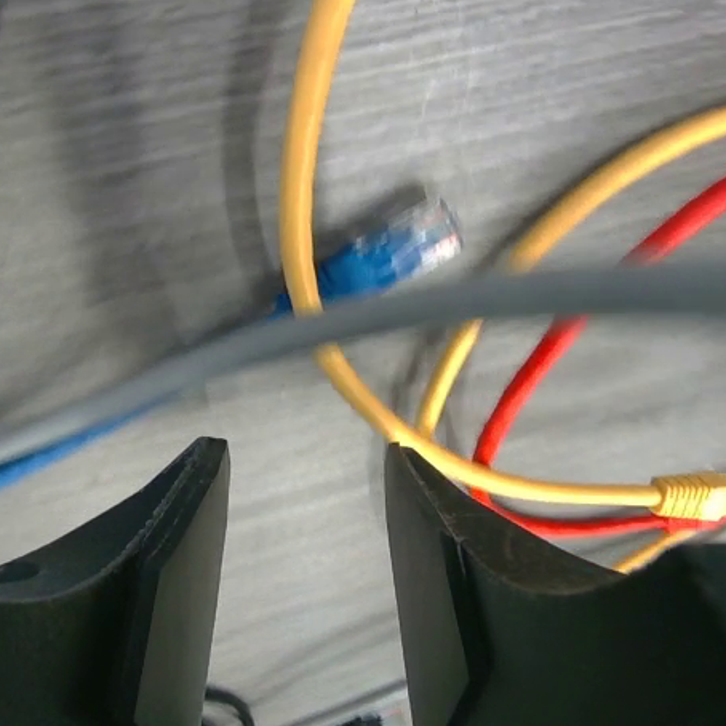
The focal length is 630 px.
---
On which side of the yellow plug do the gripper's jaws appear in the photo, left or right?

Left.

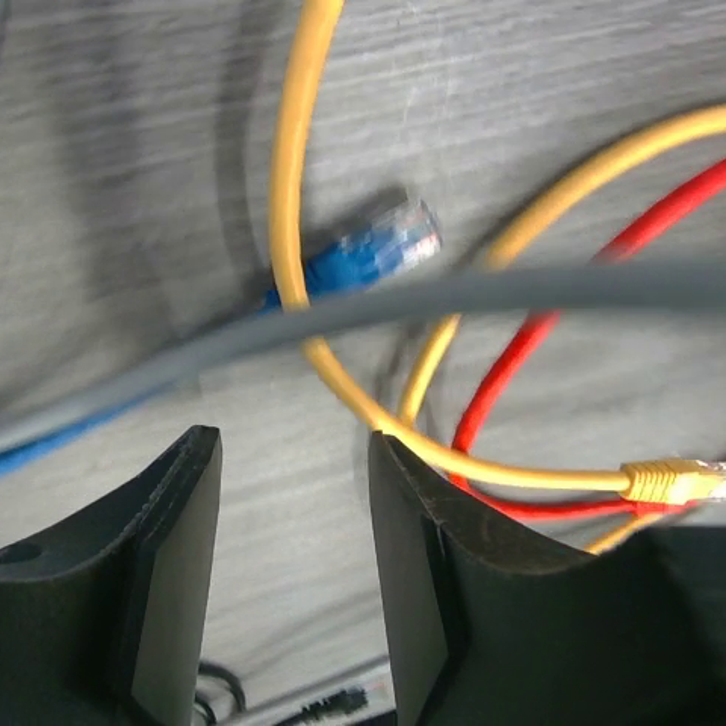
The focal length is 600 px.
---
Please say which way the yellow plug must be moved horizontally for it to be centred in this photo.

Left.

